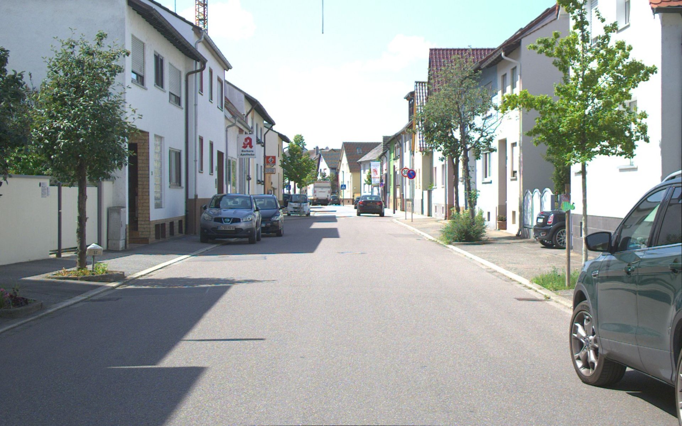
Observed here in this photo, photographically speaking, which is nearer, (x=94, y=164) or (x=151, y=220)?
(x=94, y=164)

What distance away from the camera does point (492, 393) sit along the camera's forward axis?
9.53m

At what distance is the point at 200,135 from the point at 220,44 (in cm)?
548

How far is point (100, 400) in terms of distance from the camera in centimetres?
909

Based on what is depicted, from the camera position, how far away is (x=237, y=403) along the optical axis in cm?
897

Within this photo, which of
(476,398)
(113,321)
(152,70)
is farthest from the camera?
(152,70)

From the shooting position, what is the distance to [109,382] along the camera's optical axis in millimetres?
10052

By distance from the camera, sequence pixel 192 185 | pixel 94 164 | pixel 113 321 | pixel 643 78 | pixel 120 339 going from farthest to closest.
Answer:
pixel 192 185 → pixel 94 164 → pixel 643 78 → pixel 113 321 → pixel 120 339

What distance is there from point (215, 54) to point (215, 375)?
38186mm

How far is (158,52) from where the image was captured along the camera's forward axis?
1414 inches

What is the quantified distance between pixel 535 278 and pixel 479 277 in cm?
115

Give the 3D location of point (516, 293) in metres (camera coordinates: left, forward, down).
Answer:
(-2.85, 19.57, 1.36)

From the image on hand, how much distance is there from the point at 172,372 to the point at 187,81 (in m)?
32.4

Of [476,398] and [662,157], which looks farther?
[662,157]

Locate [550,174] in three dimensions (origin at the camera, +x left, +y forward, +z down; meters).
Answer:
(-7.26, 41.81, -1.15)

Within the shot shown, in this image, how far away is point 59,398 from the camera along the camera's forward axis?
30.4ft

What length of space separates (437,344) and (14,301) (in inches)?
237

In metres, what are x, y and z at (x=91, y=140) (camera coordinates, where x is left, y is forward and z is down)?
(4.29, 21.14, -1.19)

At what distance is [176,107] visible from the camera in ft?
129

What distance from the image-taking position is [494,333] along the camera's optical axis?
1375 cm

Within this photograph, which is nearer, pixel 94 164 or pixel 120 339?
pixel 120 339

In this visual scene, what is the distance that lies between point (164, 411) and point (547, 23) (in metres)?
41.5

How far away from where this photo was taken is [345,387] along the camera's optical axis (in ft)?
31.7
